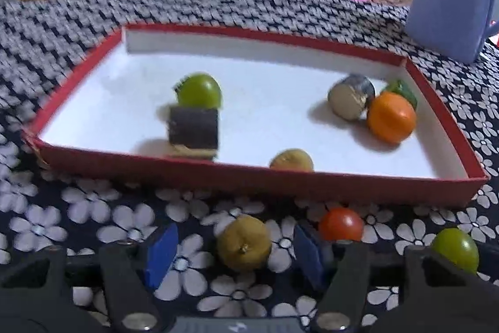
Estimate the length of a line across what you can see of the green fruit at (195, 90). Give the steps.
Actual span ≈ 3.6 cm
Edge pixels: (174, 90), (221, 91)
Span in the image = √((221 - 174)² + (91 - 90)²) = 47 px
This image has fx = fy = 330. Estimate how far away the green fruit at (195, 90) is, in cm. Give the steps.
Depth = focal length × actual span / span in the image = 330 × 3.6 / 47 = 25.3 cm
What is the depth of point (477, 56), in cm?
46.1
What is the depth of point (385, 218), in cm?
20.1
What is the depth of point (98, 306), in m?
0.143
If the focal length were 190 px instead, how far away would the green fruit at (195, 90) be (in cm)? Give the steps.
Depth = focal length × actual span / span in the image = 190 × 3.6 / 47 = 14.6 cm
